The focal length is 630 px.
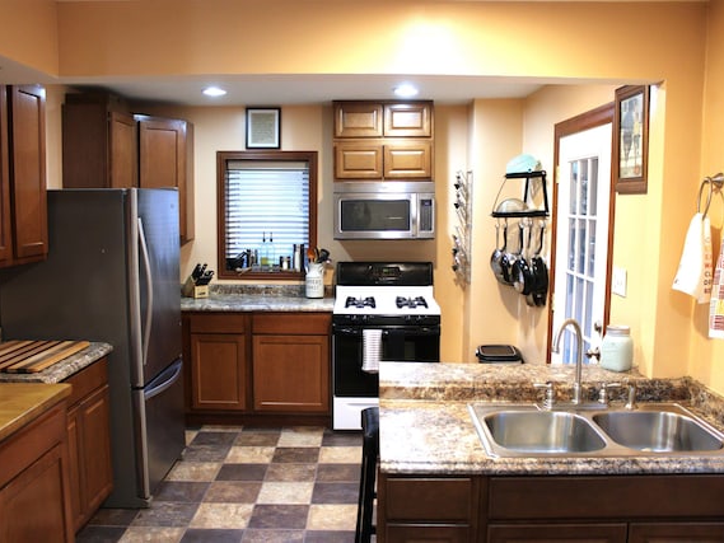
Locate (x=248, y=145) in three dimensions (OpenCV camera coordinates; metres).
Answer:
(-0.84, -0.93, 4.65)

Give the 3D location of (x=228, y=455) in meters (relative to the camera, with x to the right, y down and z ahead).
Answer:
(-0.82, 1.14, 3.86)

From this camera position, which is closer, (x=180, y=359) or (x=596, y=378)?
(x=596, y=378)

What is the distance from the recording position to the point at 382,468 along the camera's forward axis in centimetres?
186

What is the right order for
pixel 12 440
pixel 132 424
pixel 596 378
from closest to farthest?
pixel 12 440
pixel 596 378
pixel 132 424

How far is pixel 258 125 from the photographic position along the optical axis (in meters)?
4.64

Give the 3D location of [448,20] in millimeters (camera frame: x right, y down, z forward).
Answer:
(315, -914, 2286)

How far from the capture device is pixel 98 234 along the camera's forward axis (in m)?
3.02

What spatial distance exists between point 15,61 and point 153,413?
6.12 feet

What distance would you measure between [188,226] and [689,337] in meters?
3.42

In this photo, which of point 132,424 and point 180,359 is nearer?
point 132,424

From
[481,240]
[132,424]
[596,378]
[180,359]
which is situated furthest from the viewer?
[481,240]

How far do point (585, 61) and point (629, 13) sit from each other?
0.23 m

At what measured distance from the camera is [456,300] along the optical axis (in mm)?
4779

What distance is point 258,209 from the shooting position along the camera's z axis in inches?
189

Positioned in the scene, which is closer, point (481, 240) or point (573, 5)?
point (573, 5)

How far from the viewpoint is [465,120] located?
4.62m

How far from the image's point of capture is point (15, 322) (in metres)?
3.08

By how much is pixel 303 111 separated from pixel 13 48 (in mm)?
2704

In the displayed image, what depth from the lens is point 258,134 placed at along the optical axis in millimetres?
4639

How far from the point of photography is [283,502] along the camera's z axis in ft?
10.6

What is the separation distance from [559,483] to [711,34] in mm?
1682

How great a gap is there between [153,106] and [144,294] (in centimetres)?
203
